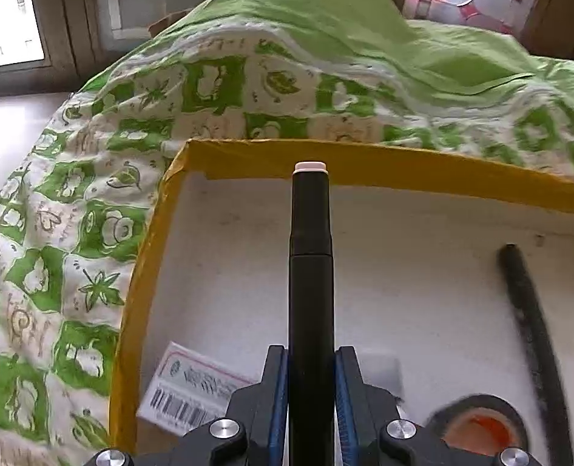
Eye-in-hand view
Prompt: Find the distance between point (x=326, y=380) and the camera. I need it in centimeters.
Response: ~10.6 centimeters

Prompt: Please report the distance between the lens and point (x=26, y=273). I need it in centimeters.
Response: ~18.2 centimeters

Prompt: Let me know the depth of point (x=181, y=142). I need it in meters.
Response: ~0.238 meters

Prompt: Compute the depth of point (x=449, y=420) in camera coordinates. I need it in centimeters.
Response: ~14.5 centimeters

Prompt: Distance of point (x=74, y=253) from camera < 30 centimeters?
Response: yes

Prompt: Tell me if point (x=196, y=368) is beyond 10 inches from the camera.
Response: no

